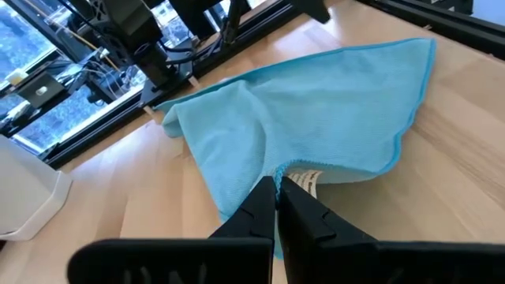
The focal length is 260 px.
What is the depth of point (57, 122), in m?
2.686
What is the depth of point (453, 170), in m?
0.178
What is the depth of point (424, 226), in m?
0.164
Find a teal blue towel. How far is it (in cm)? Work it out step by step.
Location: (316, 111)
Edges: (194, 157), (424, 92)
Size in the image = √((424 − 194)² + (157 − 92)²) = 239 px
Real size ≈ 24.4 cm
Depth = focal length × real size / size in the image = 260 × 24.4 / 239 = 26.5 cm
